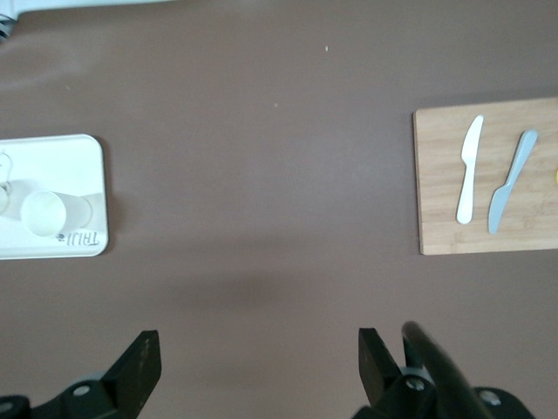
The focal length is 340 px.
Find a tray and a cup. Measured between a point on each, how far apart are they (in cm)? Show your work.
Tray: at (64, 163), depth: about 61.3 cm
Cup: at (49, 214), depth: about 54.1 cm
Difference across the image: about 9.4 cm
Depth difference = 61.3 - 54.1 = 7.2 cm
Straight-line distance = sqrt(difference across the image^2 + depth difference^2) = sqrt(9.4^2 + 7.2^2) = 11.8 cm
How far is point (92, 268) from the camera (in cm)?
62.2
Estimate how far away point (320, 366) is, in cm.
59.1
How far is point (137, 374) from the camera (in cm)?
12.5
